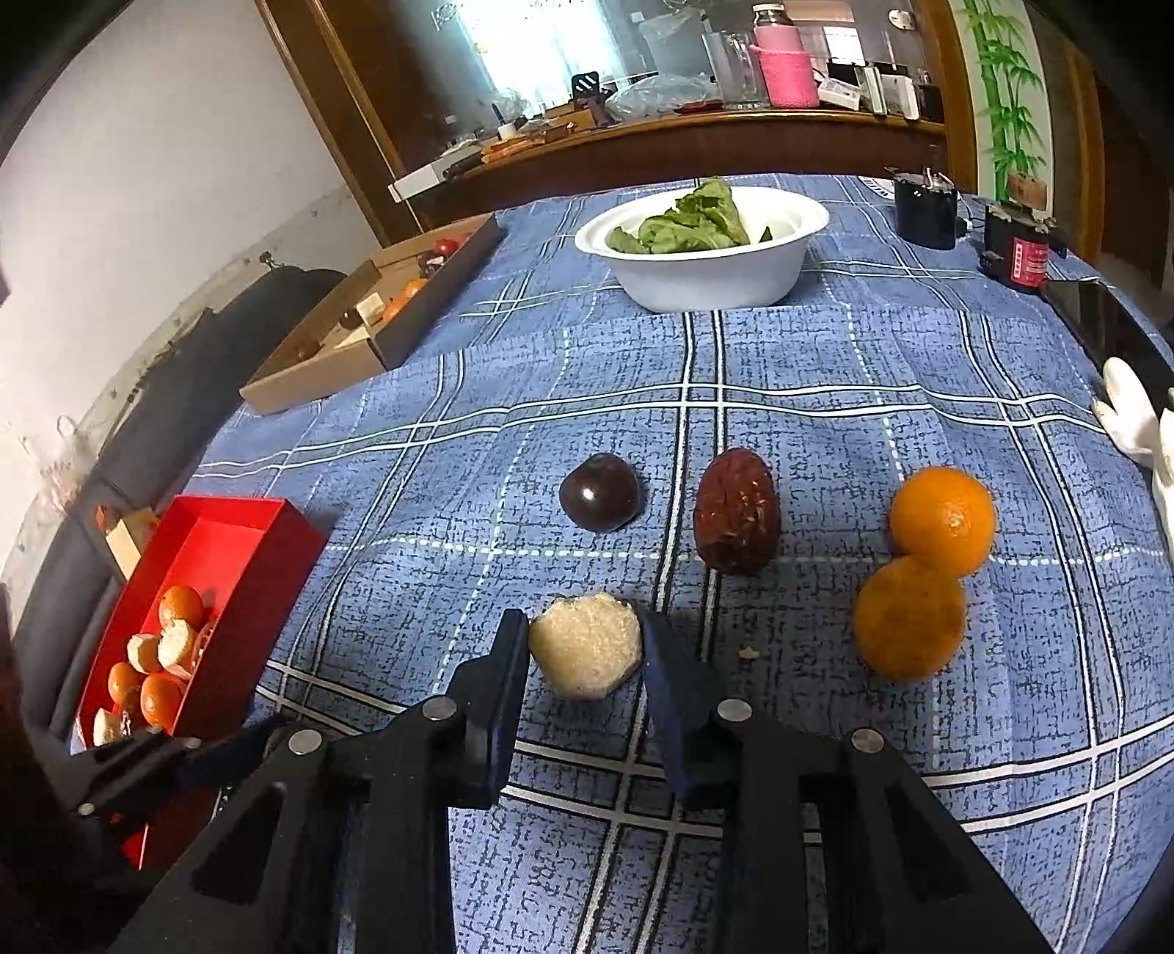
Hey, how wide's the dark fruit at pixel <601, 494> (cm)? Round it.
About 3 cm.

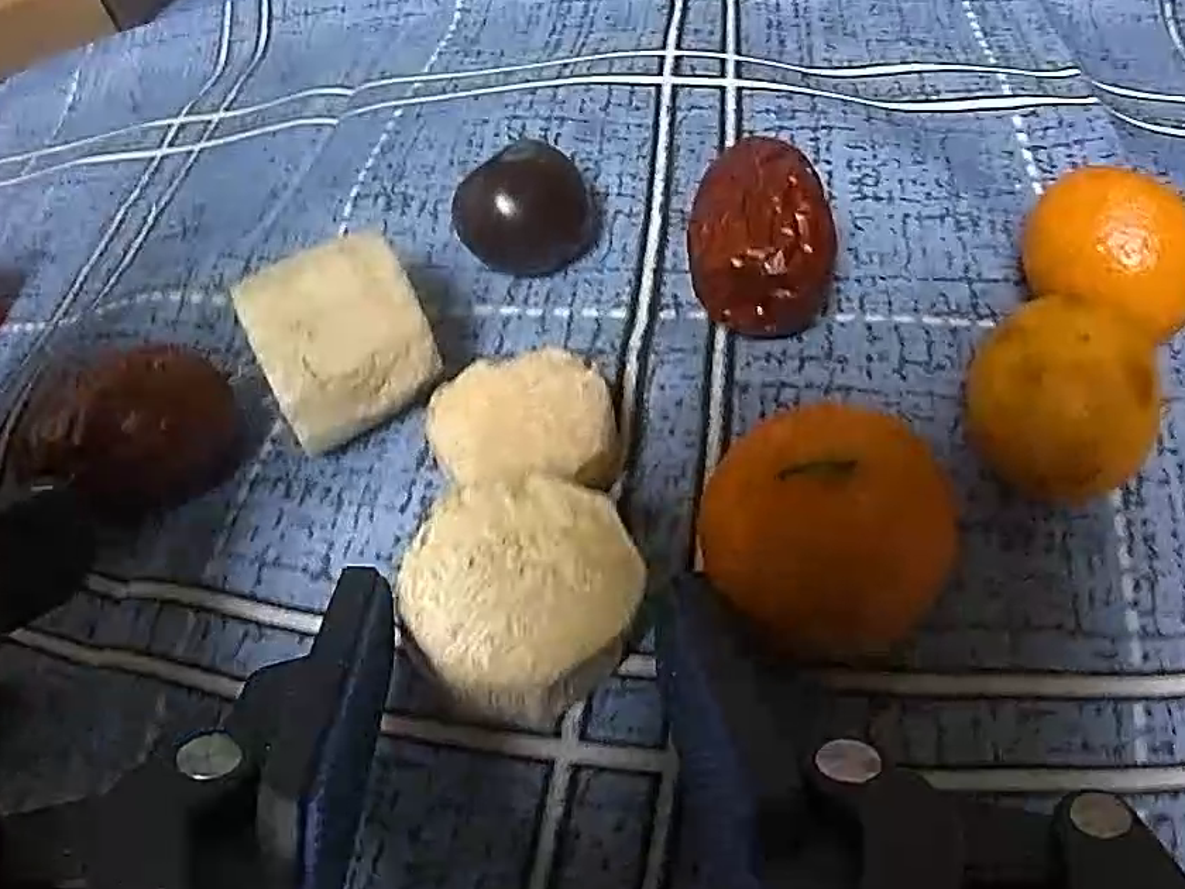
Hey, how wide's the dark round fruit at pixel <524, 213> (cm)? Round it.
About 3 cm.

